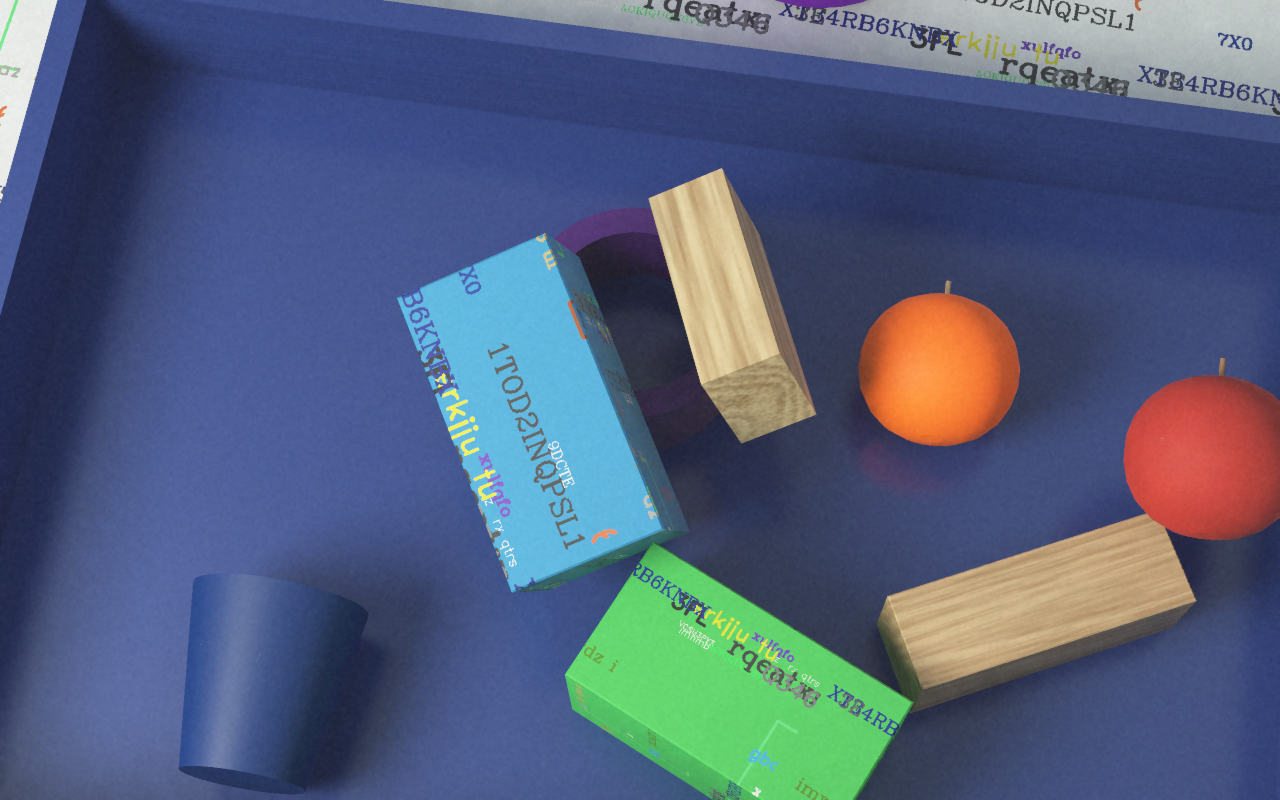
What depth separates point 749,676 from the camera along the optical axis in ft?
2.811

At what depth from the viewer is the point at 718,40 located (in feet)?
3.414

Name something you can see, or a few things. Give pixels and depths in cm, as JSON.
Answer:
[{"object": "block", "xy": [1034, 611], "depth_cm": 88.7}, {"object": "cup", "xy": [263, 679], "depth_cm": 86.3}]

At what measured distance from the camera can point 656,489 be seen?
0.861 m

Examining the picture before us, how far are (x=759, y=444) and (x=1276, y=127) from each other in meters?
0.269

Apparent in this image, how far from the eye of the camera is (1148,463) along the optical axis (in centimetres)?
86.2

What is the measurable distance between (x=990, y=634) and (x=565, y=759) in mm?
191

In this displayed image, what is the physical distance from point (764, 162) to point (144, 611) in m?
0.357

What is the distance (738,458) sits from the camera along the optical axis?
37.98 inches

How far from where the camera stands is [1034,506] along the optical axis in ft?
3.135

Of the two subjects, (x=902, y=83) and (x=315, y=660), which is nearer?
(x=315, y=660)

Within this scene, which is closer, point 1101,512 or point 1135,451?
point 1135,451

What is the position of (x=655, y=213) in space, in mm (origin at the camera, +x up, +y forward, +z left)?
(79, 899, -7)

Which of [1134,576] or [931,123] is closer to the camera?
[1134,576]

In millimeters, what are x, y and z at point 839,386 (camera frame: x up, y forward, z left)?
(6, 976, -92)

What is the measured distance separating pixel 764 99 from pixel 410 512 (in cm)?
24.8

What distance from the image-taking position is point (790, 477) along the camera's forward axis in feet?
3.154

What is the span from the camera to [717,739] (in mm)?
848
